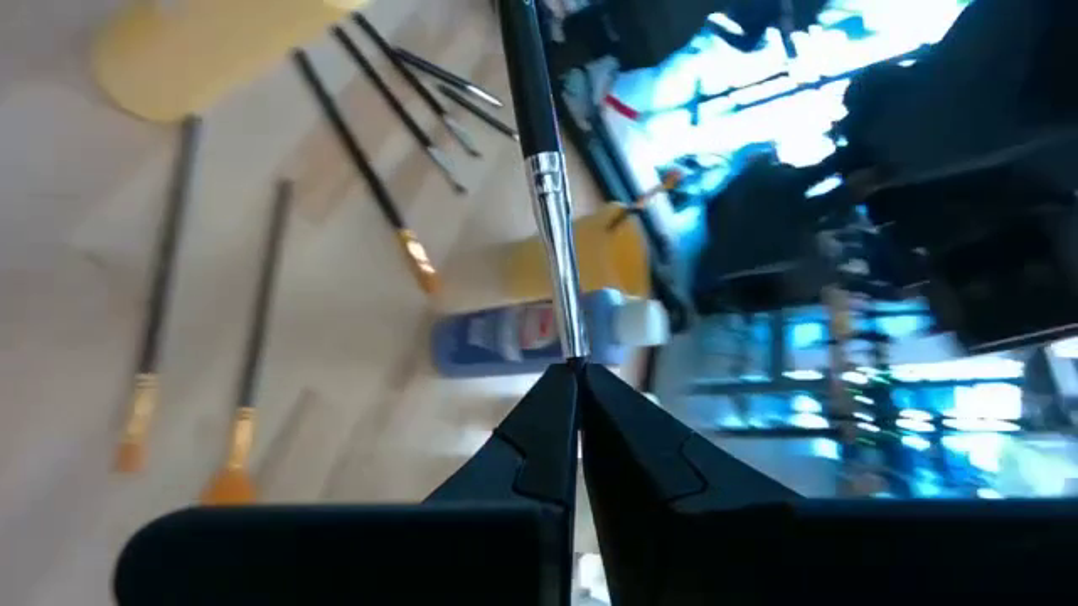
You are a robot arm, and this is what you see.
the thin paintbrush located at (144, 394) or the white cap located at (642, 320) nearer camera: thin paintbrush
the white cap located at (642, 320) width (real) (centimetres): 3.3
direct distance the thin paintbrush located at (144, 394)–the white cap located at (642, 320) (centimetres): 25.1
